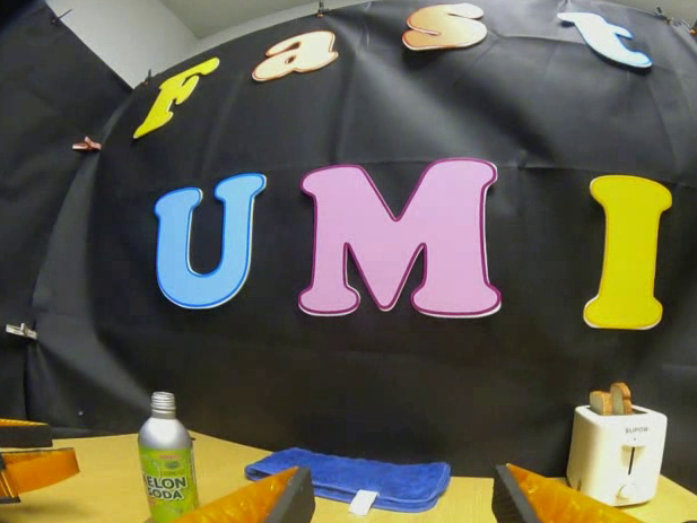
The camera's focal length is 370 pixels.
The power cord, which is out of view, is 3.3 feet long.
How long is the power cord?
3.3 feet
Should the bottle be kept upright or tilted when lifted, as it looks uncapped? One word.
Upright
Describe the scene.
A wooden-coloured table holds a melon soda bottle, a folded blue cloth and a white toaster with bread in it. Behind it hangs a black sheet decorated with large colourful letters. Orange gripper fingers show along the lower edge of the view.
How far away from the viewer does the point at (246, 259) sit, in metres?
Around 0.799 m.
